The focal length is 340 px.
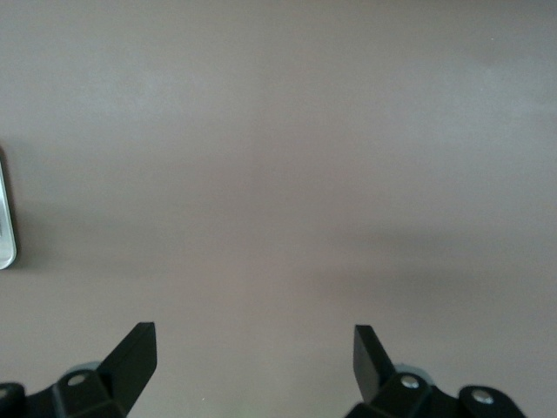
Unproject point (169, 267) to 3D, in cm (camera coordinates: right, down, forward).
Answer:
(-18.9, 9.7, 57.0)

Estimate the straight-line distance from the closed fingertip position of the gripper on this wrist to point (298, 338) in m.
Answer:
0.466

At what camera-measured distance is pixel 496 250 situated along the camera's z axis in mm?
572

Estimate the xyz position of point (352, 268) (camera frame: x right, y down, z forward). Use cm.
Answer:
(12.3, 9.9, 57.5)

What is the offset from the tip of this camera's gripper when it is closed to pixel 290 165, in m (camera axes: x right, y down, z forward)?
(0.026, -0.131, 0.379)

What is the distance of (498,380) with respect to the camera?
24.31 inches

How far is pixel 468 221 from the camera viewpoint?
1.845 feet

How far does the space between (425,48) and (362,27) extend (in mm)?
102

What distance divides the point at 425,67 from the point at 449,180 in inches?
7.22

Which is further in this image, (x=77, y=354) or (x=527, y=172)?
(x=77, y=354)

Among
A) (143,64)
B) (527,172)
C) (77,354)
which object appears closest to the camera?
(143,64)

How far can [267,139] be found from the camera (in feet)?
1.753

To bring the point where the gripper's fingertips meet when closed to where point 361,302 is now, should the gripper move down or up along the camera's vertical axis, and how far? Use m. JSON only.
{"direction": "down", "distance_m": 0.101}

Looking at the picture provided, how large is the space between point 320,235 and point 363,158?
144mm

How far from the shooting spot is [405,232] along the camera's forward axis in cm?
56.4

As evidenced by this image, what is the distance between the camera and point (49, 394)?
10.3 centimetres

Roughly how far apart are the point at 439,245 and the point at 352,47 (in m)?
0.352

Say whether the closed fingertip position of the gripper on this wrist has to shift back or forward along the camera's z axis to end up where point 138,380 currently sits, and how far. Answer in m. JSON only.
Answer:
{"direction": "back", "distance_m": 0.031}

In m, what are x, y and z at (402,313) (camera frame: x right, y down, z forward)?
(0.215, 0.181, 0.591)

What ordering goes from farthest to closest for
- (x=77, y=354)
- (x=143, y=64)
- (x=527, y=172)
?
1. (x=77, y=354)
2. (x=527, y=172)
3. (x=143, y=64)

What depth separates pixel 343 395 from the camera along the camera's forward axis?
61.9 centimetres

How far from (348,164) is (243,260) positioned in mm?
236

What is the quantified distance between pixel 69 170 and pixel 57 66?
158 mm

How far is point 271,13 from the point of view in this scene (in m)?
0.501

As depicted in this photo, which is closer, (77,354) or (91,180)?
(91,180)

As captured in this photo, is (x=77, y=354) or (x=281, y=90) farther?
(x=77, y=354)

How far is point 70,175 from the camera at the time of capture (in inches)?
21.29
